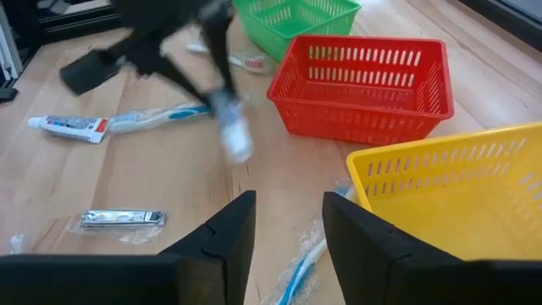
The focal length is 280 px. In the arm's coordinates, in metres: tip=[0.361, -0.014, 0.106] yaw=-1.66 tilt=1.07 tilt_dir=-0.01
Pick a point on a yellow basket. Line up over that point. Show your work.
Yellow basket: pixel (452, 186)
Going straight down, the gripper lands at: (307, 285)
Error right in the picture ~ 0.126 m
Error up in the picture ~ 0.070 m
Picture right, in the arm's axes = (cos(yaw), sin(yaw)) = (cos(-1.66), sin(-1.66)) = (-0.089, -0.996)
Picture up, in the arm's axes = (-sin(yaw), cos(yaw)) = (0.996, -0.089)
Move = error right * picture right + error up * picture up = 0.126 * (-0.089, -0.996) + 0.070 * (0.996, -0.089) = (0.059, -0.132) m
New position = tip + move = (0.361, -0.014) + (0.059, -0.132) = (0.420, -0.146) m
Length of the move = sqrt(0.059**2 + (-0.132)**2) = 0.145 m
Lined up before moving (within 0.02 m)? 0.145 >= 0.02, so no
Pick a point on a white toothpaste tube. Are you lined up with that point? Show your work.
White toothpaste tube: pixel (85, 130)
Going straight down, the gripper lands at: (307, 285)
Error right in the picture ~ -0.250 m
Error up in the picture ~ 0.180 m
Picture right, in the arm's axes = (cos(yaw), sin(yaw)) = (cos(-1.66), sin(-1.66)) = (-0.089, -0.996)
Picture up, in the arm's axes = (-sin(yaw), cos(yaw)) = (0.996, -0.089)
Move = error right * picture right + error up * picture up = -0.250 * (-0.089, -0.996) + 0.180 * (0.996, -0.089) = (0.202, 0.233) m
New position = tip + move = (0.361, -0.014) + (0.202, 0.233) = (0.563, 0.219) m
Length of the move = sqrt(0.202**2 + 0.233**2) = 0.308 m
Lined up (within 0.02 m)? 0.308 >= 0.02, so no
